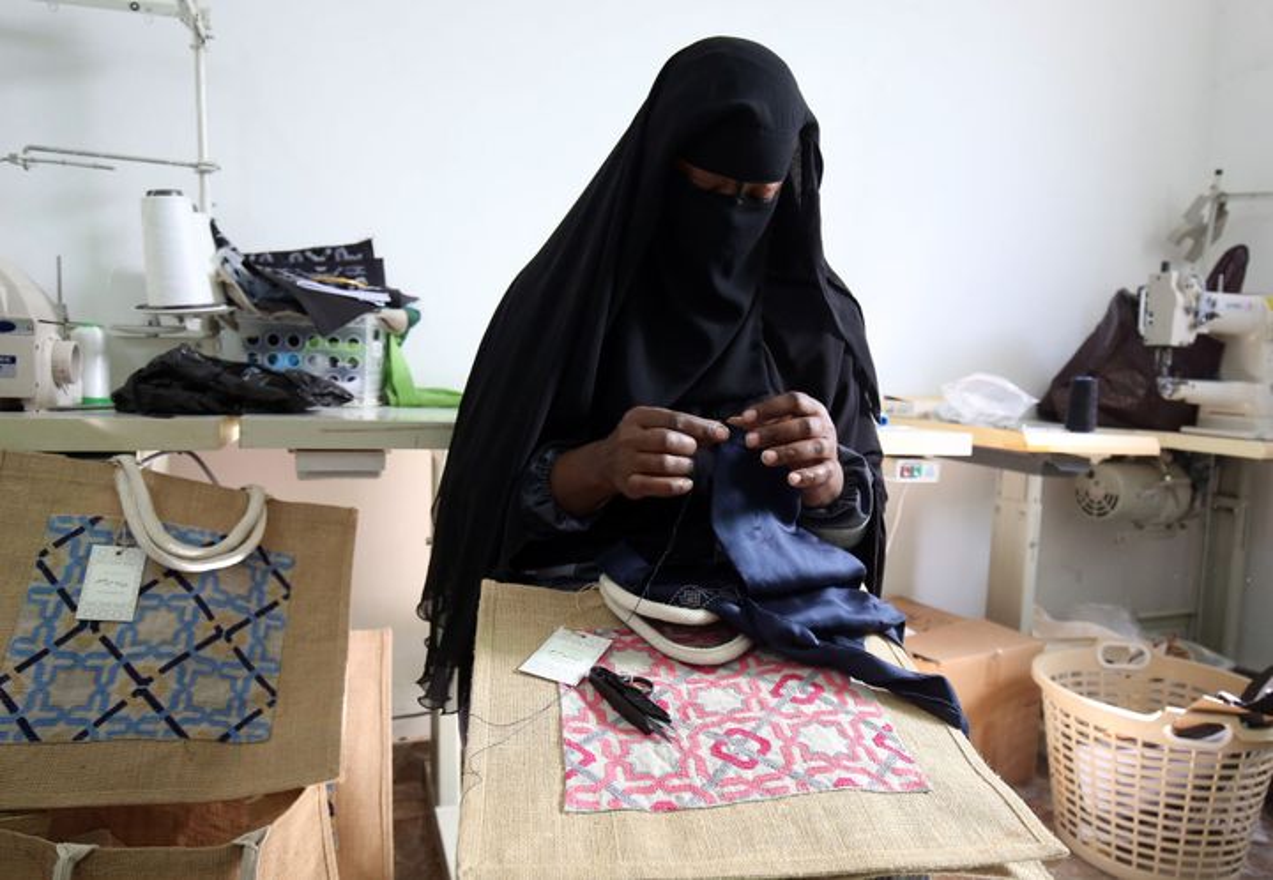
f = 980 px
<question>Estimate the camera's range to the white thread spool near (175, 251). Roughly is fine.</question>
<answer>about 1.8 metres</answer>
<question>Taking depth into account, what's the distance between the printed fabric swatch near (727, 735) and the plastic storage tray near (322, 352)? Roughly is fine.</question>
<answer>about 1.2 metres</answer>
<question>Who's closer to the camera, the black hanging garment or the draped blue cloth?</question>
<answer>the draped blue cloth</answer>
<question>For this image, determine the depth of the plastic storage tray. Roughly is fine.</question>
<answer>about 1.9 metres</answer>
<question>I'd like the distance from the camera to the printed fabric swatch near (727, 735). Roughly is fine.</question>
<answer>about 1.0 metres</answer>
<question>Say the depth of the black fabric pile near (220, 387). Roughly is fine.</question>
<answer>about 1.6 metres</answer>
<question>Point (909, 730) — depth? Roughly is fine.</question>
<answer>about 1.0 metres</answer>
